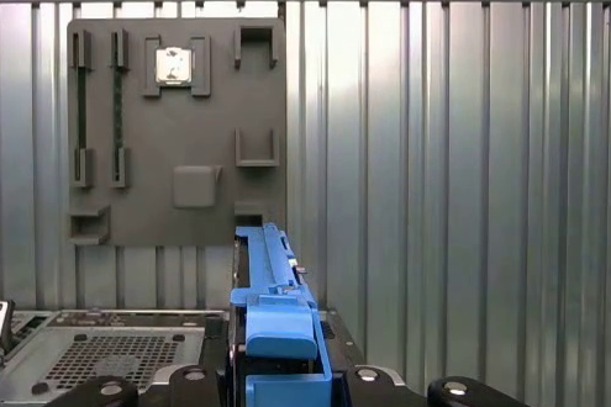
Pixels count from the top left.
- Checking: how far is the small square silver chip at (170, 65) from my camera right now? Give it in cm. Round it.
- Estimated at 45cm.
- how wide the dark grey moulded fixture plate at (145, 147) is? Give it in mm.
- Something like 206mm.
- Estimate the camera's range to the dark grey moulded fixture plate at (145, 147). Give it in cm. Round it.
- Close to 47cm.
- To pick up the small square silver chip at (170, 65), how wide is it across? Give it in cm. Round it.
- The small square silver chip at (170, 65): about 3cm.
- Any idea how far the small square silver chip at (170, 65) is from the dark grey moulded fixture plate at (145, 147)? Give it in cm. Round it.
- Looks like 8cm.
